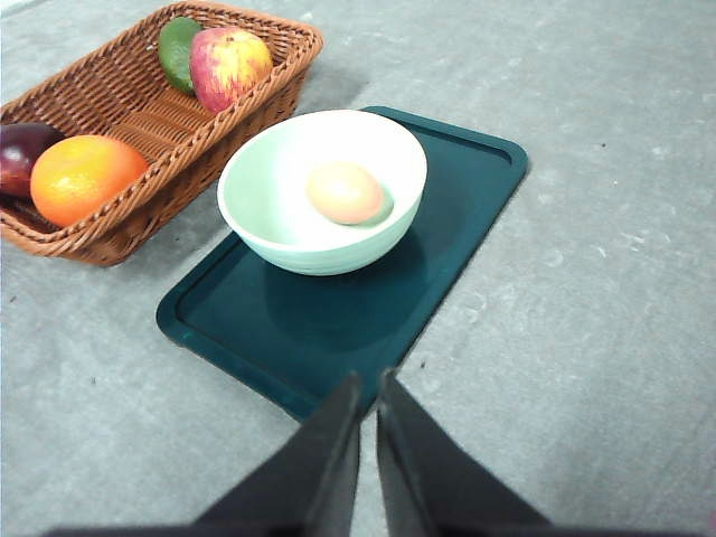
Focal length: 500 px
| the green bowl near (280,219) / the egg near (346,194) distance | 5.4 centimetres |
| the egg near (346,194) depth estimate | 34.3 centimetres |
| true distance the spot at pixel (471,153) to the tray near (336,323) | 18.5 centimetres |
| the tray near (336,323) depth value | 32.1 centimetres |
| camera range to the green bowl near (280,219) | 36.1 centimetres |
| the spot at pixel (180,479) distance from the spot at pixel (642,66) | 49.5 centimetres |
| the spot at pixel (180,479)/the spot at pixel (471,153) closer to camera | the spot at pixel (180,479) |
